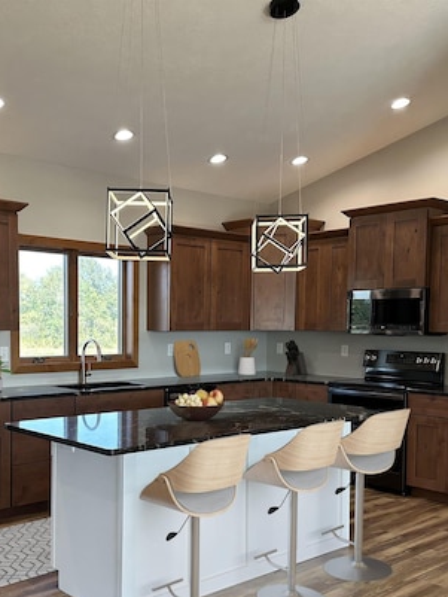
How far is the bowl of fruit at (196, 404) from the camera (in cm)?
365.6
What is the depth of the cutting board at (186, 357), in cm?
670.7
